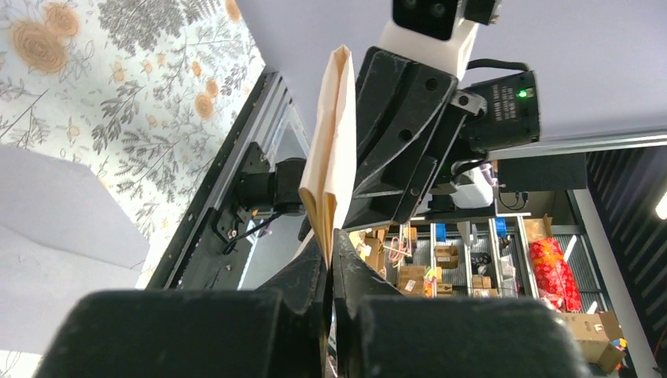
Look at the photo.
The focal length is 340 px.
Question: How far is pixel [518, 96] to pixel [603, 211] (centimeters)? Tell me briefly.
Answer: About 484.3 centimeters, straight-line.

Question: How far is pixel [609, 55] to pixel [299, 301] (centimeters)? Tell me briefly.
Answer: About 80.5 centimeters, straight-line.

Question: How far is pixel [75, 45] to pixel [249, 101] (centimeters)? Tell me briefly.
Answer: About 32.8 centimeters, straight-line.

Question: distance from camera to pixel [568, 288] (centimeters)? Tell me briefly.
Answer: Approximately 345.5 centimeters.

